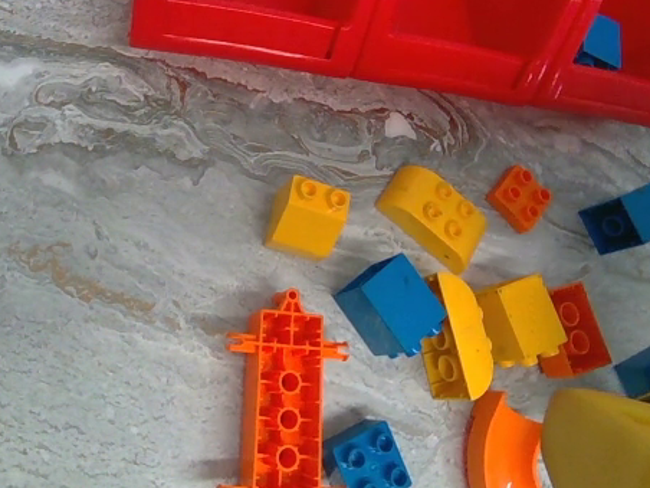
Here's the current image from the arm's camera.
**Pushing the blue cube at pixel x=637, y=218 from its right side in the image, would it travel toward the edge or the middle of the photo?**
the middle

**Treated as a south-up map, would the blue cube at pixel x=637, y=218 lie to the north of the small blue brick at pixel x=388, y=304?**
no

**In the camera image, with column numbers increasing rightward, does the blue cube at pixel x=637, y=218 have a larger or smaller column number than the gripper?**
larger

